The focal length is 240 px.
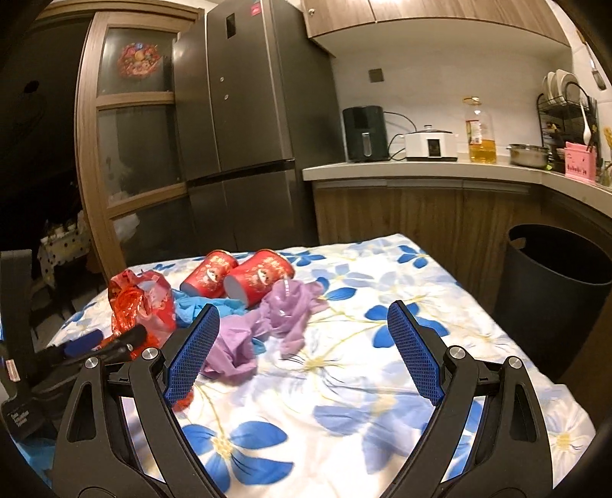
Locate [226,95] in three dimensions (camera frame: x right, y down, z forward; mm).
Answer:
(-332, -642, 826)

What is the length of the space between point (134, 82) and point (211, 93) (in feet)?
1.898

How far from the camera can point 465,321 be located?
0.731 feet

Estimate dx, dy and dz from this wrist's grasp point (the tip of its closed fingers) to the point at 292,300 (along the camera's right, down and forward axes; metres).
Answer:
(-0.012, 0.024, 0.112)

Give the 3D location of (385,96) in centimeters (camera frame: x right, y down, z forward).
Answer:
(48.0, -85.5, 109.9)

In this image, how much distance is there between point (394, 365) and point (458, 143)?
1.302 meters

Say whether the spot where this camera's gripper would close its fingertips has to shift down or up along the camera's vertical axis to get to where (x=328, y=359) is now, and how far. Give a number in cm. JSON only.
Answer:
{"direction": "down", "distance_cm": 7.4}

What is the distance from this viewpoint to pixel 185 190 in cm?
122.9

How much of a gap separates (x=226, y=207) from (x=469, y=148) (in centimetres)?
123.3

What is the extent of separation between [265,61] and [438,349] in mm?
987

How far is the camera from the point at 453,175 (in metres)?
0.654

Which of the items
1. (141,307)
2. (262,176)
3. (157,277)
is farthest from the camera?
(262,176)

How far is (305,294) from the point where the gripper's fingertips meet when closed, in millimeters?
125

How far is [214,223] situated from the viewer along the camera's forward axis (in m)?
1.148

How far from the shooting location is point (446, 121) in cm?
98.0

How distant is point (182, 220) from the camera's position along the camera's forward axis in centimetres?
130.4

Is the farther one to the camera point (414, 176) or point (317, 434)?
point (414, 176)

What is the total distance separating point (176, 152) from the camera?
120.9cm

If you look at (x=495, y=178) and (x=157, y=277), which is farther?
(x=495, y=178)

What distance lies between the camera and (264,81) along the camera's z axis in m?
0.726

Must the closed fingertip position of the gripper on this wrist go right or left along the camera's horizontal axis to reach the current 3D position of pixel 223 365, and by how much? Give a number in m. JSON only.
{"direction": "left", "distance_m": 0.072}

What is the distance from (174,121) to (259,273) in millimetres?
1354

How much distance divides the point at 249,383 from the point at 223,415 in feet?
0.138

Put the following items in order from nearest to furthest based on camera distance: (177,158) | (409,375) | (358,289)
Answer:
(409,375) < (358,289) < (177,158)

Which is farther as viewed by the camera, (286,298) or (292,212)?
(292,212)

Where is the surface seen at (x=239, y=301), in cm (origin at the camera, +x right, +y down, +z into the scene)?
(-8.2, 7.4, 28.8)

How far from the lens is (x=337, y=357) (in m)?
0.203
